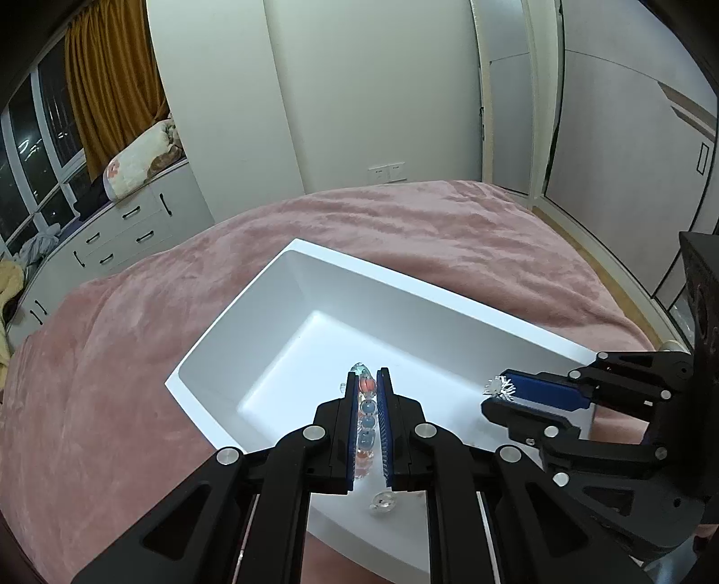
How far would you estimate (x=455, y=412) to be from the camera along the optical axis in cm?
23.1

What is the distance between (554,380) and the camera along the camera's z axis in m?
0.125

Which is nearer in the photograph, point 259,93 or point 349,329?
point 349,329

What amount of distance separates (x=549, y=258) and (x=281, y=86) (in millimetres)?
965

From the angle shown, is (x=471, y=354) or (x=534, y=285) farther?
(x=534, y=285)

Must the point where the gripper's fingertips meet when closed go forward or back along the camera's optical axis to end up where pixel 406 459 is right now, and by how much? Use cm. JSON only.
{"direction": "back", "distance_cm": 6.0}

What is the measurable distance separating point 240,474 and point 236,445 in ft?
0.339

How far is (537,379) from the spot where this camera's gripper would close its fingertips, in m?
0.101

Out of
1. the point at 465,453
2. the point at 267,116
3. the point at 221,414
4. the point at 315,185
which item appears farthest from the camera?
the point at 315,185

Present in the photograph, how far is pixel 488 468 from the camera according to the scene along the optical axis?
6.6 centimetres

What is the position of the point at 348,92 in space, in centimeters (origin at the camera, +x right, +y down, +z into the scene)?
(-5.2, -79.8, 78.1)

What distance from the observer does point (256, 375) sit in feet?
0.892

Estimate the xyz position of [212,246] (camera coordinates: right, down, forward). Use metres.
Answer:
(-0.271, -0.115, 0.438)

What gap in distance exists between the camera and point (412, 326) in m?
0.231

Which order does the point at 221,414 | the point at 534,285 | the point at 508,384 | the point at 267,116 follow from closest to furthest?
the point at 508,384, the point at 221,414, the point at 534,285, the point at 267,116

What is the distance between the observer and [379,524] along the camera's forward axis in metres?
0.177

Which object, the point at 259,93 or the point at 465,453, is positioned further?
the point at 259,93

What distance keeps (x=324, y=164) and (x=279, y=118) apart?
11.55 inches

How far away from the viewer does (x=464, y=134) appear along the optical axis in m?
1.007

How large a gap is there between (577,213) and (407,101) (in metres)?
1.121

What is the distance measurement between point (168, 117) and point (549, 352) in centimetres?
163.4

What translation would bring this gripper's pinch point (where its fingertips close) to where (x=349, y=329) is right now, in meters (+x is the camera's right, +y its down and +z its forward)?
(-0.013, -0.014, 0.172)

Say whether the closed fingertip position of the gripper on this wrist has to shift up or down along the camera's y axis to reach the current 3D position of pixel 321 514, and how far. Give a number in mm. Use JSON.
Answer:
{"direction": "down", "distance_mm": 75}

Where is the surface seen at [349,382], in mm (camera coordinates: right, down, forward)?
(-5, 30, 114)

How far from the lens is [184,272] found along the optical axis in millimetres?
406

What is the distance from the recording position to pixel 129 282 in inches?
16.87

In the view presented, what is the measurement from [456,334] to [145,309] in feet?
1.560
